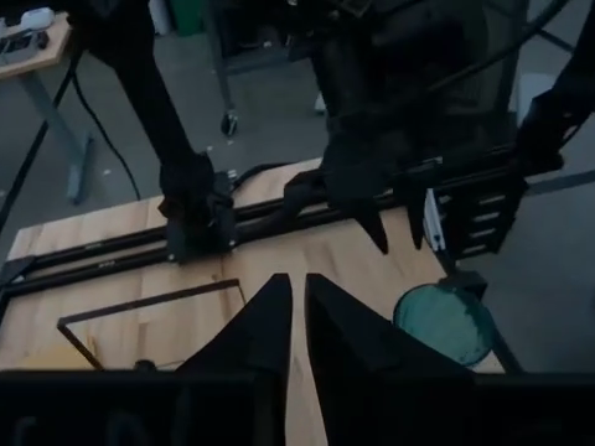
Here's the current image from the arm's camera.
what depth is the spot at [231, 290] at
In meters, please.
The spot at [231, 290] lies at roughly 0.637 m from the camera.
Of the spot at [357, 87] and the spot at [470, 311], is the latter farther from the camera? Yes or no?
Yes.
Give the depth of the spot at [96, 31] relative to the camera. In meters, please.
The spot at [96, 31] appears at a camera distance of 0.412 m.
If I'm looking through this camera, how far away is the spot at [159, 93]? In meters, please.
The spot at [159, 93] is at a depth of 0.500 m.
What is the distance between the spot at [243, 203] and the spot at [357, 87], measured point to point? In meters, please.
The spot at [243, 203] and the spot at [357, 87] sit about 0.478 m from each other.
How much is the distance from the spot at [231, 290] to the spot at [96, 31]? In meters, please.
The spot at [231, 290] and the spot at [96, 31] sit about 0.401 m from each other.
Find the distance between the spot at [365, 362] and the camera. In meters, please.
The distance between the camera and the spot at [365, 362] comes out to 0.062 m.
